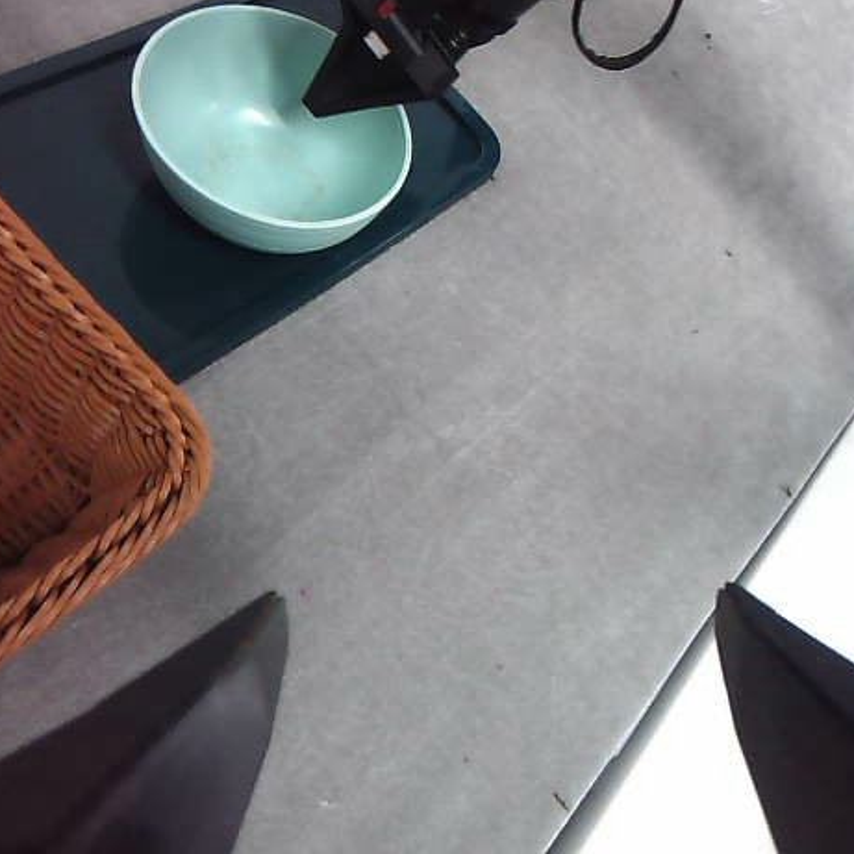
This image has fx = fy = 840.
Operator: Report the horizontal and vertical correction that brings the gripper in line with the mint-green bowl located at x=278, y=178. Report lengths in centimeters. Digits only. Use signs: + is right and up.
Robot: -11.5, +3.2
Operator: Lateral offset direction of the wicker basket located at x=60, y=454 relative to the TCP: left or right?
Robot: left
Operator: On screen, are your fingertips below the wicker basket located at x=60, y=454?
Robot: yes
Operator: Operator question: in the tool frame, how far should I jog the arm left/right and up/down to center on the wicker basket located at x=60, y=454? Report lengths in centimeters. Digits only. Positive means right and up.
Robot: -17.3, -6.0
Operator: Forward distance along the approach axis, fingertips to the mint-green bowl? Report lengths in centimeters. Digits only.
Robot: 33.4
